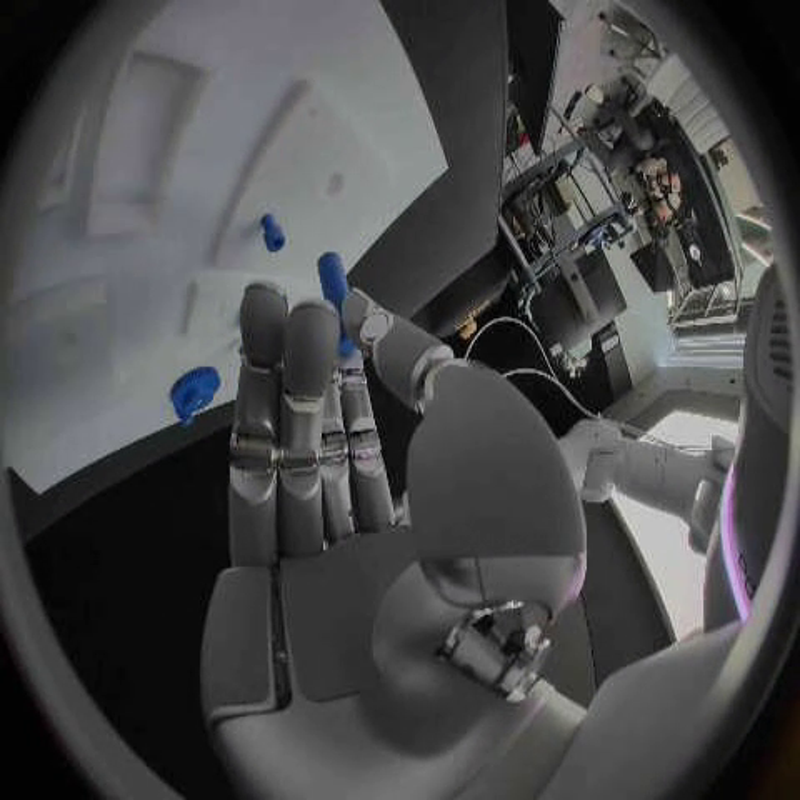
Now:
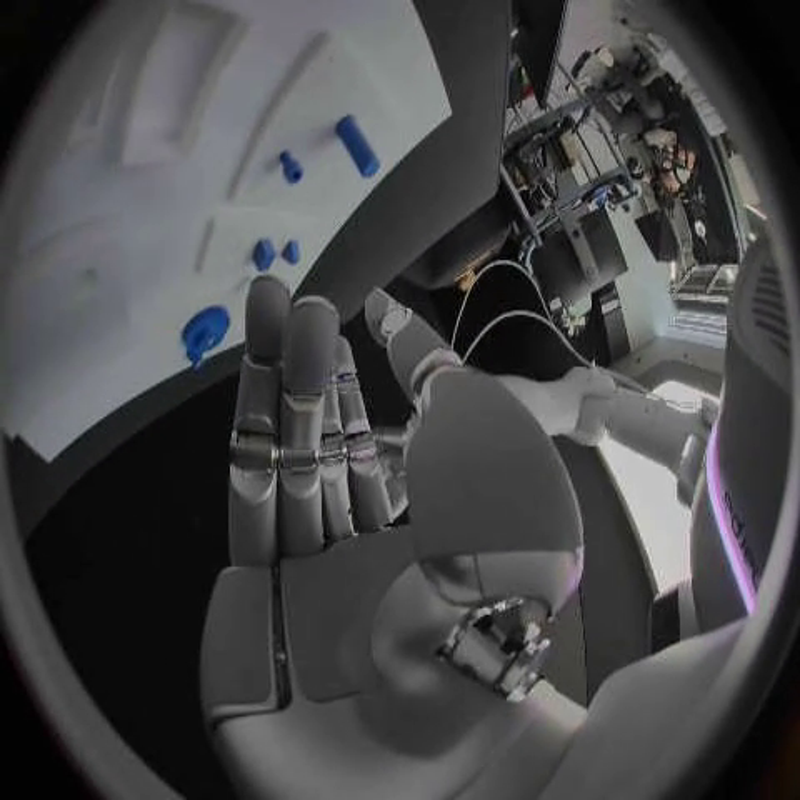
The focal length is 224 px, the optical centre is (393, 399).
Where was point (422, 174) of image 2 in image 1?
[419, 231]
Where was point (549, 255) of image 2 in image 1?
[548, 302]
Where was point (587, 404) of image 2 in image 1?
[594, 461]
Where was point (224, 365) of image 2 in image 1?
[214, 421]
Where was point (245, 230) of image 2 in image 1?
[230, 294]
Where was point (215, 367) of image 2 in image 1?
[205, 423]
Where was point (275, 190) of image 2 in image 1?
[259, 257]
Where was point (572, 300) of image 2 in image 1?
[572, 343]
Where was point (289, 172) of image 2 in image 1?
[270, 239]
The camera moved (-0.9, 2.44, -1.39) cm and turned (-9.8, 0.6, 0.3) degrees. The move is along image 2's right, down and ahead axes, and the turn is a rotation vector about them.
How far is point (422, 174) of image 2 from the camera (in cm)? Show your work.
Same point in image 1: (419, 231)
Lens distortion: too large to triangulate
Estimated depth ≈ 24.6 cm
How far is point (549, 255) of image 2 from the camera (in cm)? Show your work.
Same point in image 1: (548, 302)
Lens distortion: too large to triangulate
Estimated depth ≈ 89.9 cm
